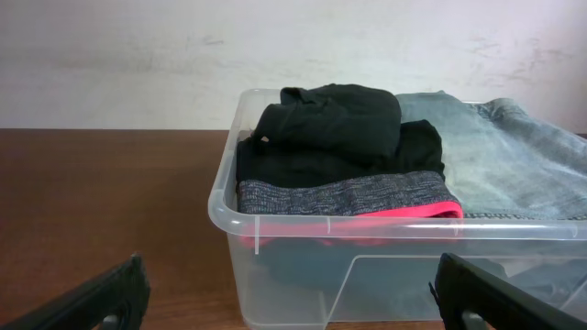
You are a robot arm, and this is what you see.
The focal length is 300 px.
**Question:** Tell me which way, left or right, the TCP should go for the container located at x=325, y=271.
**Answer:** Right

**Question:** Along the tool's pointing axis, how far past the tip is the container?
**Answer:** 0.086 meters

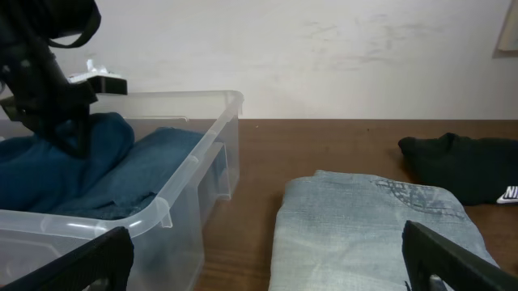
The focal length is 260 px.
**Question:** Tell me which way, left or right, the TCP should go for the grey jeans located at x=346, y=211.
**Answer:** Right

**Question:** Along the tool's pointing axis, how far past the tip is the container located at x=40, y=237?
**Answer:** 0.076 meters

